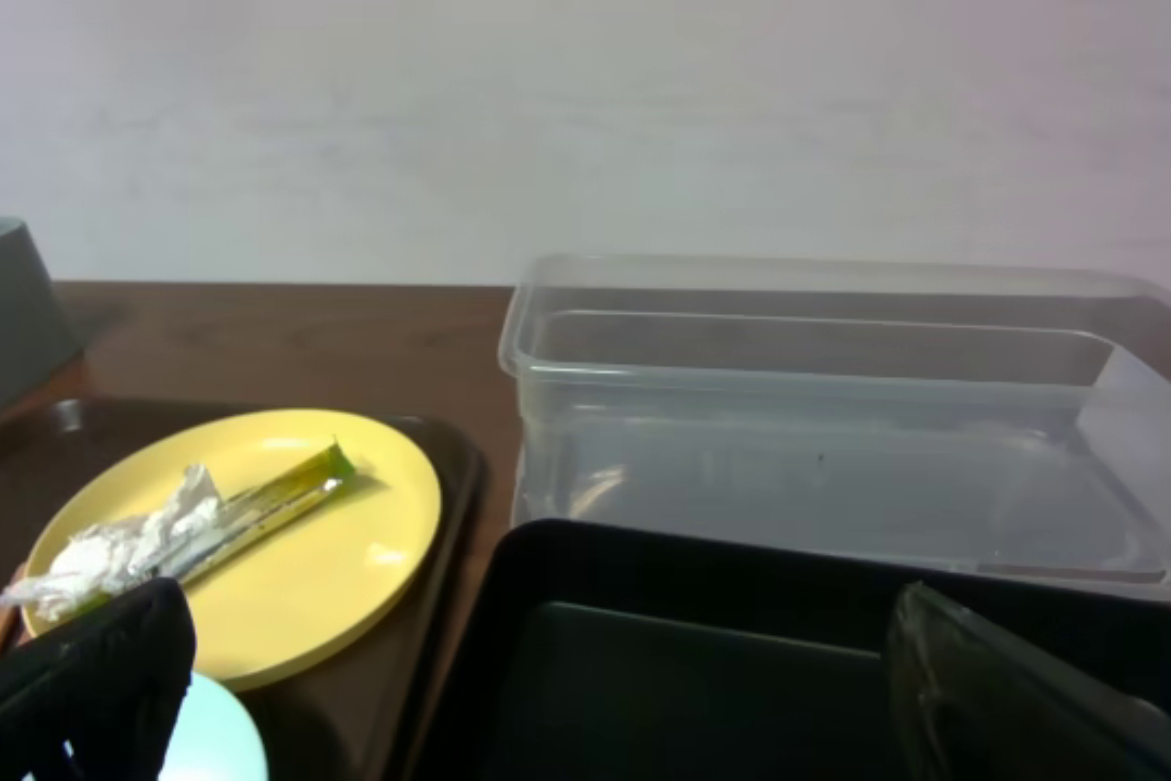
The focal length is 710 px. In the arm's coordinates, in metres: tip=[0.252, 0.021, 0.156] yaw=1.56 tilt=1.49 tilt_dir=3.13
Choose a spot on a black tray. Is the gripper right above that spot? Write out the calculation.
Black tray: at (668, 658)
Spot straight below the gripper: below the picture
Gap right in the picture ≈ 0.047 m
Gap up in the picture ≈ 0.129 m
Picture right, in the arm's axes = (cos(yaw), sin(yaw)) = (cos(1.56), sin(1.56)) = (0.011, 1.000)
Picture up, in the arm's axes = (-sin(yaw), cos(yaw)) = (-1.000, 0.011)
Move = gap right × picture right + gap up × picture up = 0.047 × (0.011, 1.000) + 0.129 × (-1.000, 0.011) = (-0.128, 0.048) m
New position = tip + move = (0.252, 0.021) + (-0.128, 0.048) = (0.124, 0.069) m
Distance to move = √((-0.128)² + 0.048²) = 0.137 m
Lined up (within 0.02 m)? 0.137 ≥ 0.02, so no
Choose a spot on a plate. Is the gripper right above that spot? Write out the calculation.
Plate: at (291, 599)
Spot straight below the gripper: below the picture
Gap right in the picture ≈ -0.115 m
Gap up in the picture ≈ 0.159 m
Picture right, in the arm's axes = (cos(yaw), sin(yaw)) = (cos(1.56), sin(1.56)) = (0.011, 1.000)
Picture up, in the arm's axes = (-sin(yaw), cos(yaw)) = (-1.000, 0.011)
Move = gap right × picture right + gap up × picture up = -0.115 × (0.011, 1.000) + 0.159 × (-1.000, 0.011) = (-0.160, -0.113) m
New position = tip + move = (0.252, 0.021) + (-0.160, -0.113) = (0.092, -0.092) m
Distance to move = √((-0.160)² + (-0.113)²) = 0.196 m
Lined up (within 0.02 m)? 0.196 ≥ 0.02, so no
